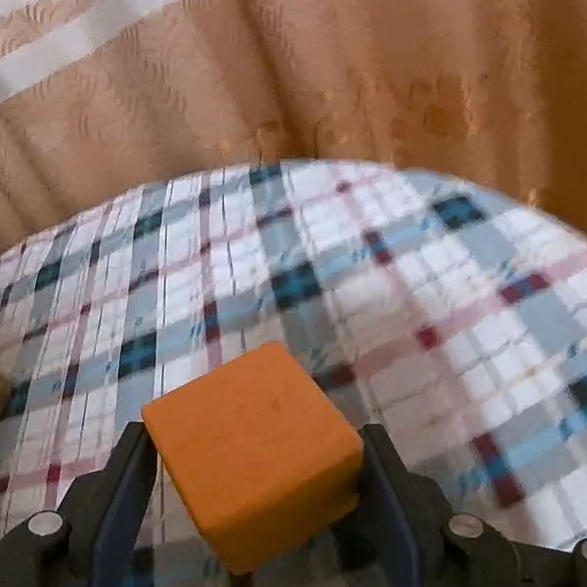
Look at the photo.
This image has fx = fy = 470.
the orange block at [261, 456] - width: 3.9 cm
